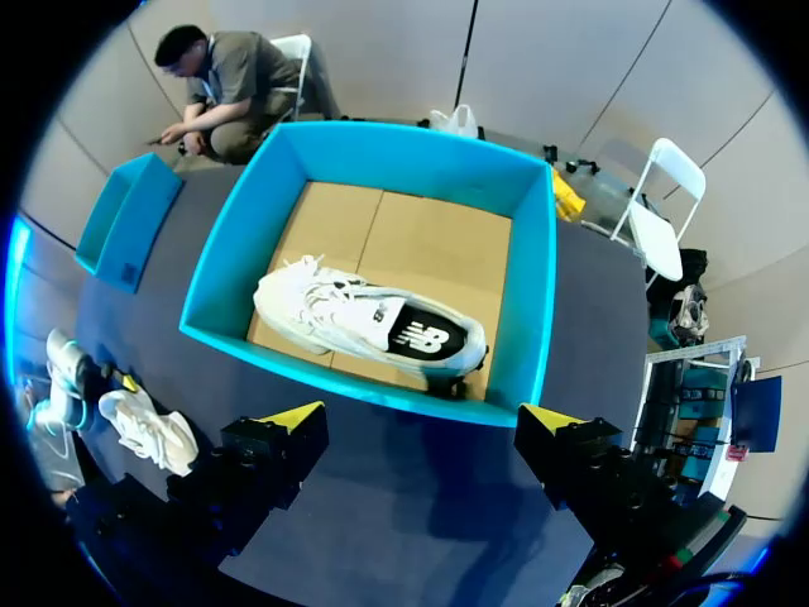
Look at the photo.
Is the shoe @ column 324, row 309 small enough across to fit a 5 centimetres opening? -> No
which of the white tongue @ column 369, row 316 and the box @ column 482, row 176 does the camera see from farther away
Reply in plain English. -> The box.
